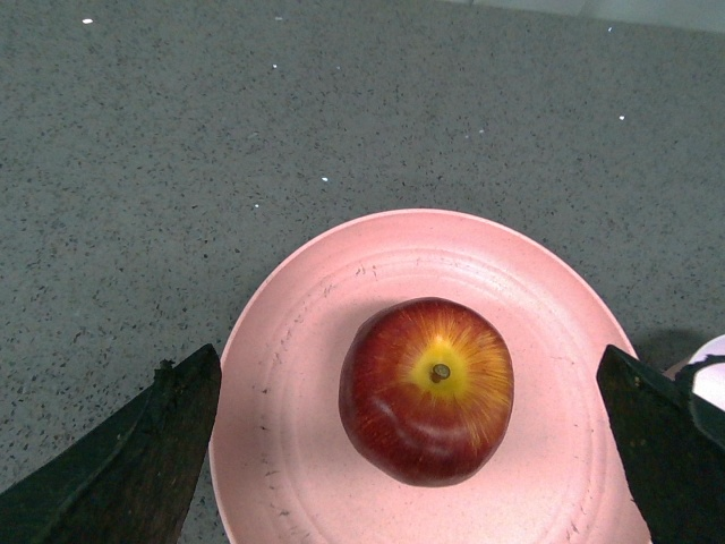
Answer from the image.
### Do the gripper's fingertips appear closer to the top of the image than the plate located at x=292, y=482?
Yes.

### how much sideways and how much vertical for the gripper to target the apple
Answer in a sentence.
Pointing the fingers straight at the apple calls for a shift of 1.5 centimetres to the right and 5.5 centimetres down.

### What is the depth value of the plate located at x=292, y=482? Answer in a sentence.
The distance from the camera to the plate comes out to 21.8 centimetres.

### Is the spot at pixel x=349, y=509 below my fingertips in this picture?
Yes.

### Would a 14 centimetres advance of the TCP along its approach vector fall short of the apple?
no

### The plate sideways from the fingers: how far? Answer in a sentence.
The left/right displacement of the plate relative to the tool tip is 4.3 centimetres to the left.

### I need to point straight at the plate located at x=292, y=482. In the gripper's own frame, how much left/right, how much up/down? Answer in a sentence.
To line the gripper up with the plate located at x=292, y=482 in its own frame, it should move 4.3 centimetres to the left and 12.7 centimetres down.

